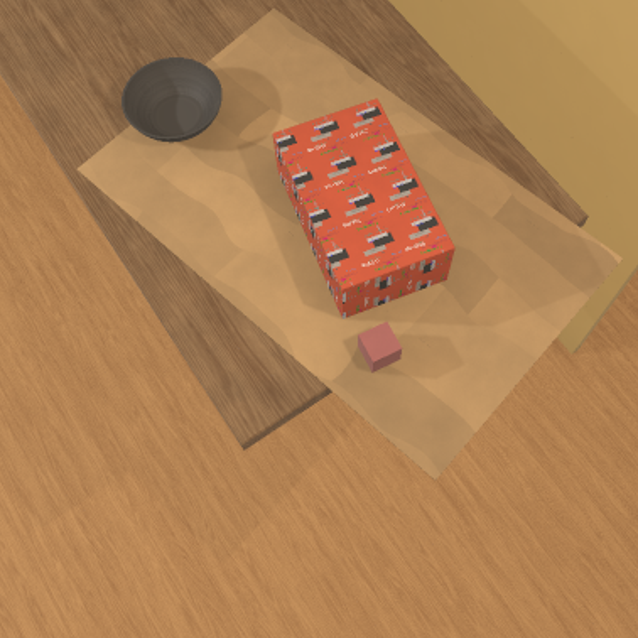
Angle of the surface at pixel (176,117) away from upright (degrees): 90
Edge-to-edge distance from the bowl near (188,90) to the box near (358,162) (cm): 9.6
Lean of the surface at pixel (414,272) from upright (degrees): 1
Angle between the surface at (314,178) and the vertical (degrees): 90
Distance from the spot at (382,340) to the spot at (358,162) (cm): 21.1
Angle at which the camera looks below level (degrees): 68
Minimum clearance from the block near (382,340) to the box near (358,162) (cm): 3.5
